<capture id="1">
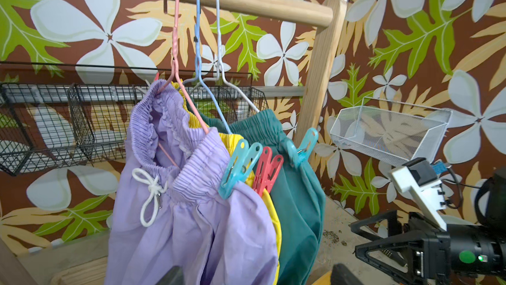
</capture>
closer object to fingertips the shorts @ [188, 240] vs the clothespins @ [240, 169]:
the clothespins
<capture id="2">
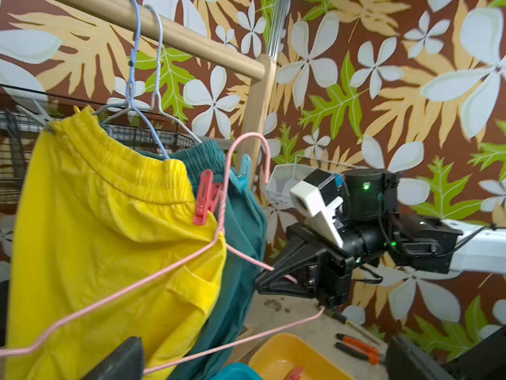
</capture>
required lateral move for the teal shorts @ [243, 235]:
left
